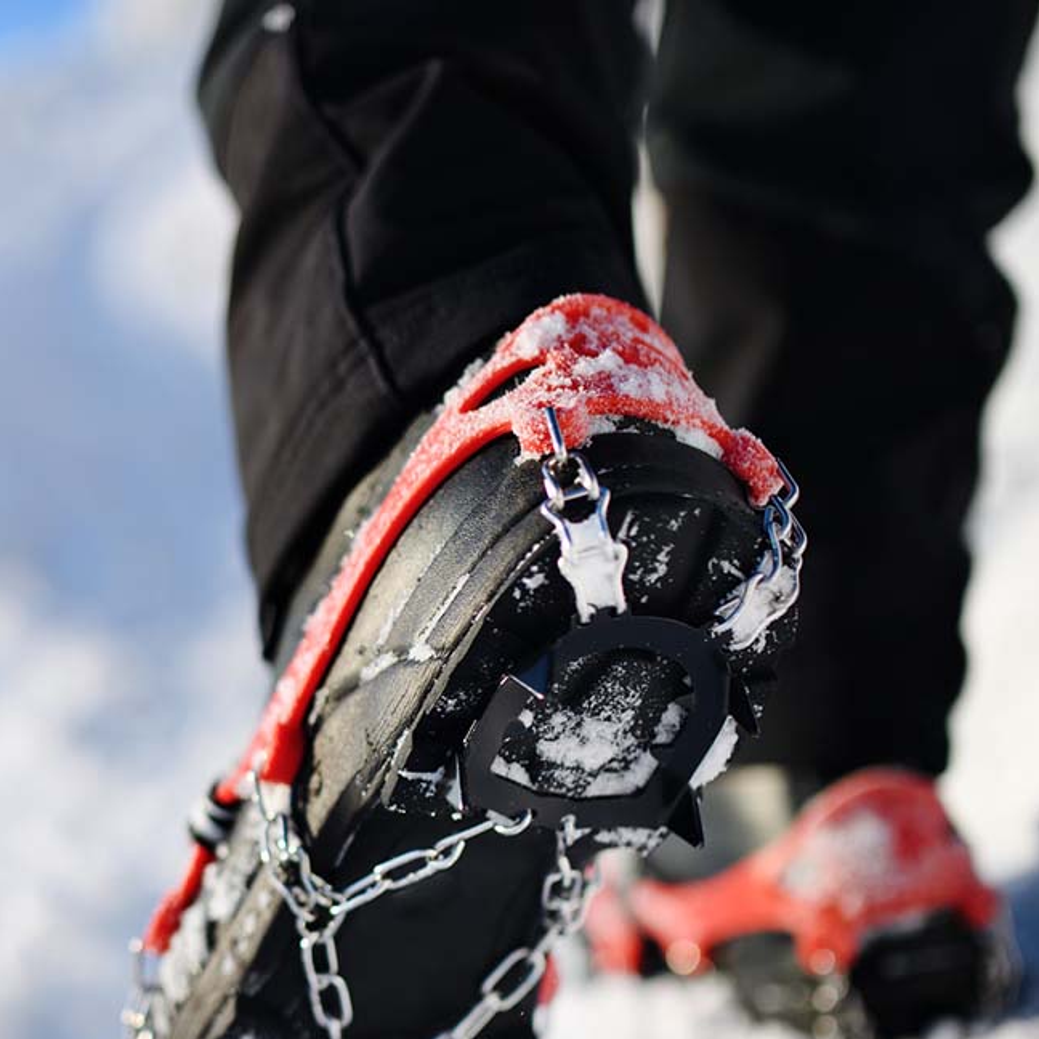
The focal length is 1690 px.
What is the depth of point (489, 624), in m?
0.37
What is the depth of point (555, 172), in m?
0.45
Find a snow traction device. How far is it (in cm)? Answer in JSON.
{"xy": [457, 772], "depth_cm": 39.0}
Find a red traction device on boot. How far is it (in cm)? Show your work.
Position in the image: (481, 411)
Opposite edges: (141, 941), (654, 324)
Span in the image = sqrt((654 - 141)^2 + (941 - 324)^2) = 802 px
True span ≈ 18.5 cm
Depth = focal length * true span / span in the image = 1690 * 18.5 / 802 = 39.0 cm
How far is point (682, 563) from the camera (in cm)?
36.4
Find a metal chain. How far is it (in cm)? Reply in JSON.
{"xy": [335, 909], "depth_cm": 42.8}
